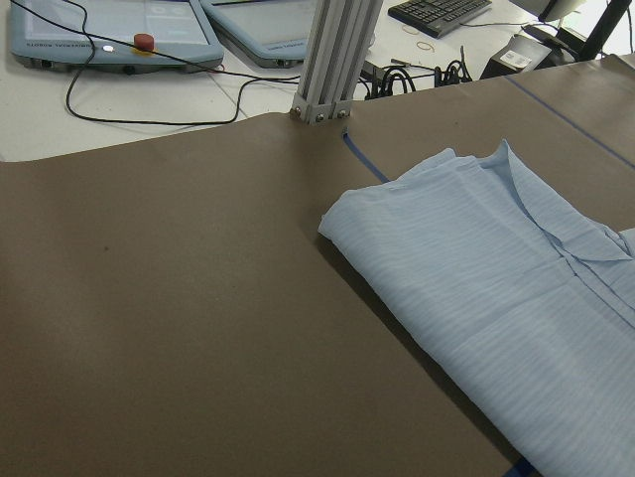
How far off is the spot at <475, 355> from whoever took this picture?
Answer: 34cm
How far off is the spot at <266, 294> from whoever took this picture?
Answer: 35cm
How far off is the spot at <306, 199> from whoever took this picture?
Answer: 44cm
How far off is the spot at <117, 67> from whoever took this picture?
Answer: 67cm
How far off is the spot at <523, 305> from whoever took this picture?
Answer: 40cm
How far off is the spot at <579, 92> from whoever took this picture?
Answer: 79cm
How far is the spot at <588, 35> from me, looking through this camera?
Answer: 114cm
